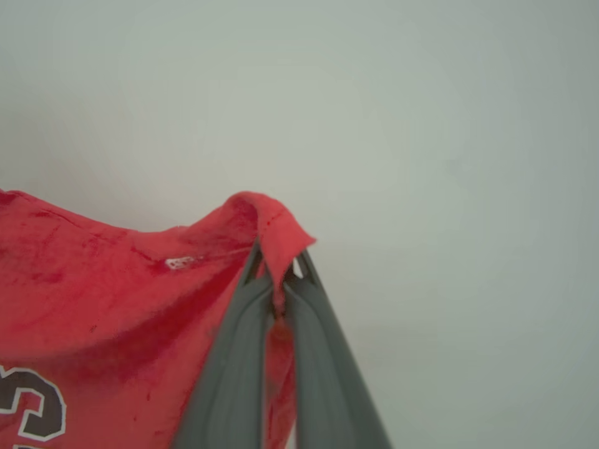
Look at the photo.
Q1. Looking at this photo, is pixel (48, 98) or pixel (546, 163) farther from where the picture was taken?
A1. Pixel (546, 163)

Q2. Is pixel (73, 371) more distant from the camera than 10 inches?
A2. No

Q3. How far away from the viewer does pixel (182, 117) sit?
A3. Around 12.9 inches

